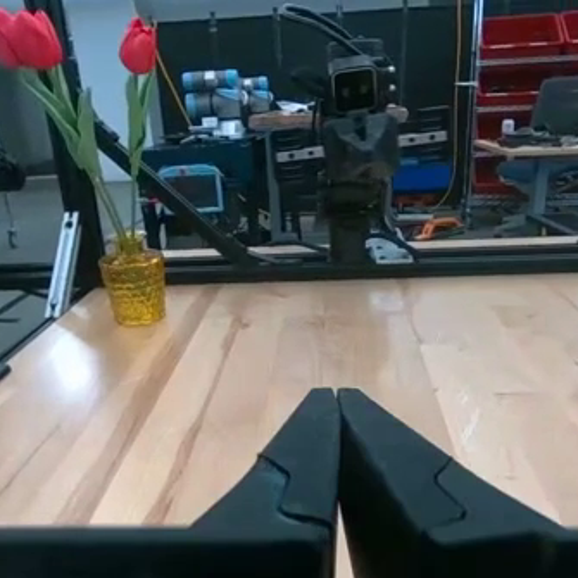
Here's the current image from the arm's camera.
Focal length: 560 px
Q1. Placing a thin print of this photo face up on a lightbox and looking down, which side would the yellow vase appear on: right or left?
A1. Left

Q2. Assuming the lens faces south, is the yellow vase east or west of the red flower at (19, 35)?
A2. West

